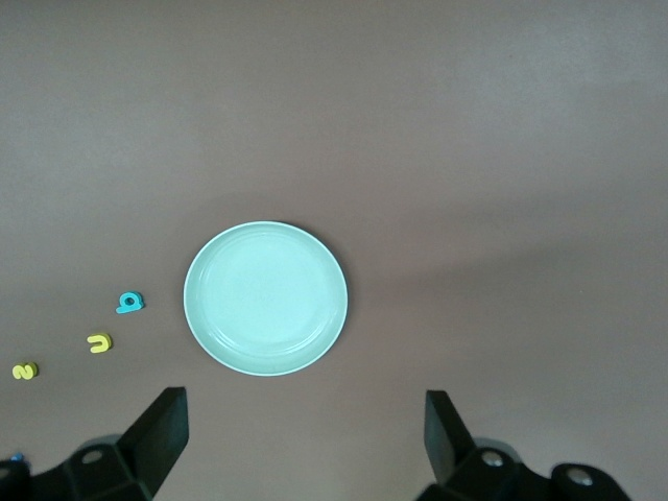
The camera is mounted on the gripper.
How far back from the lens is point (410, 216) in m?
Answer:
0.504 m.
is the green plate at (265, 297) closer than 1 m to the camera
(yes/no)
Answer:
yes
Work out how far point (575, 346) is from the camera's viewpoint. Answer in m.
Answer:
0.553 m, roughly.
How far is point (396, 62) from where the picture was taken in m?
Answer:
Somewhere near 0.464 m.
How far are the green plate at (265, 297) and point (52, 359) from each other in m?
Answer:
It comes to 0.291 m.
